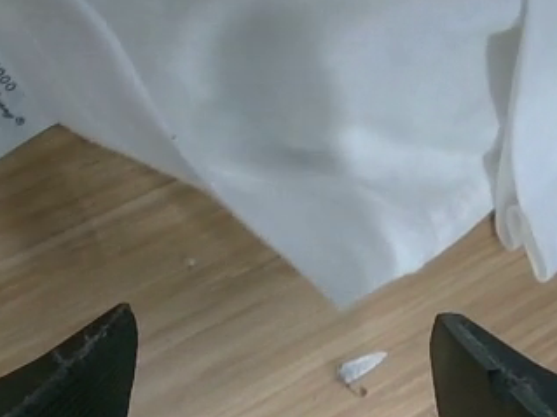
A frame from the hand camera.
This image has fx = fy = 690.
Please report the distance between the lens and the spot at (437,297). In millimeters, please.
198
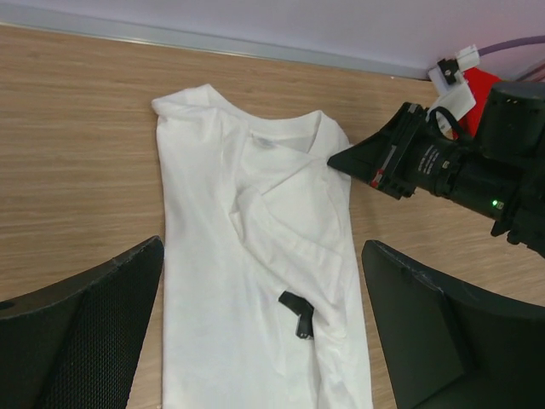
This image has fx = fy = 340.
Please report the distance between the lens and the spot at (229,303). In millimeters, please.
348
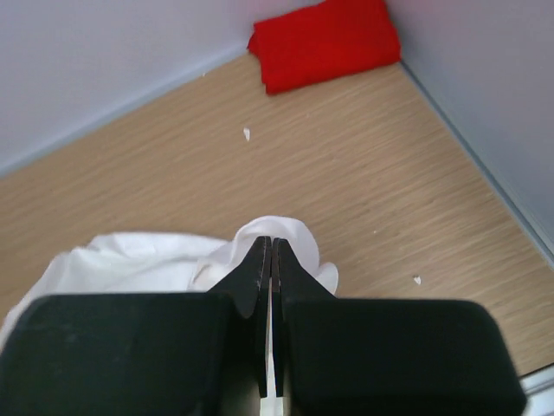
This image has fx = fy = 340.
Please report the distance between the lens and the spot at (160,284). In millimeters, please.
559
